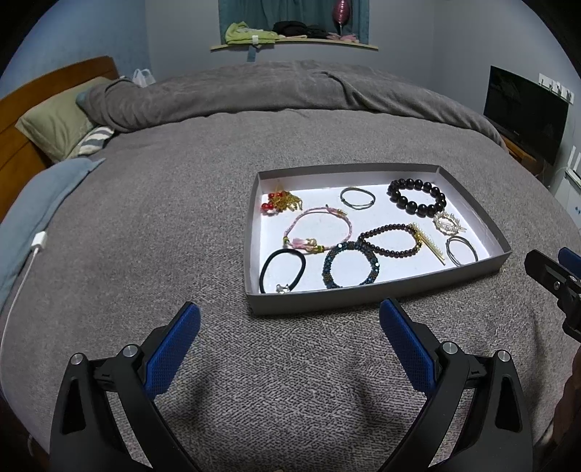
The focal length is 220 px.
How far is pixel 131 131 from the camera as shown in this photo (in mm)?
656

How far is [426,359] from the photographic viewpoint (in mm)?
61

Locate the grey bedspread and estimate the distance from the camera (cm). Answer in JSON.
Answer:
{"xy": [163, 218], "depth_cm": 28.2}

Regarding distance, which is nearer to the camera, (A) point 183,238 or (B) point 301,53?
(A) point 183,238

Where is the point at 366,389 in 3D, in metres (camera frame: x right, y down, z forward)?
(0.055, 0.109, 0.129)

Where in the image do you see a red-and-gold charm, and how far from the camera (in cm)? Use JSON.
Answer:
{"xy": [280, 202], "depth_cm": 28.1}

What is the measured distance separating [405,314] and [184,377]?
0.161 m

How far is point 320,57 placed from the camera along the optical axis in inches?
63.81

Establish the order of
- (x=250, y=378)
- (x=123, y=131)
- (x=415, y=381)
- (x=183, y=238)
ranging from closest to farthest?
(x=415, y=381) → (x=250, y=378) → (x=183, y=238) → (x=123, y=131)

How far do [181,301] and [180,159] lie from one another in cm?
34.8

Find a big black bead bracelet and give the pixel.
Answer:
(417,198)

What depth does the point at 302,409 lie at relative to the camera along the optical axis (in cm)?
12.2

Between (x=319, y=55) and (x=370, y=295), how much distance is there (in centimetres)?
233.2

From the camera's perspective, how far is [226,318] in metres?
0.181

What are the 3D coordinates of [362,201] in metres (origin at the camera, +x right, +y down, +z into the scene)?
(0.097, -0.052, 0.287)

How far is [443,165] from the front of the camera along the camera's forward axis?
37.1 centimetres

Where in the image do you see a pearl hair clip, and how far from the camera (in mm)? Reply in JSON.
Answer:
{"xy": [429, 242], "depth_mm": 226}

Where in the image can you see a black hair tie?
[282,267]

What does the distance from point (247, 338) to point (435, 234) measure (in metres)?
0.242

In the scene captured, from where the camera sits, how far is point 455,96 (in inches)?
53.96

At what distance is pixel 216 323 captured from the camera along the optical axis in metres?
0.177

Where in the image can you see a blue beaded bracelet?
(350, 265)
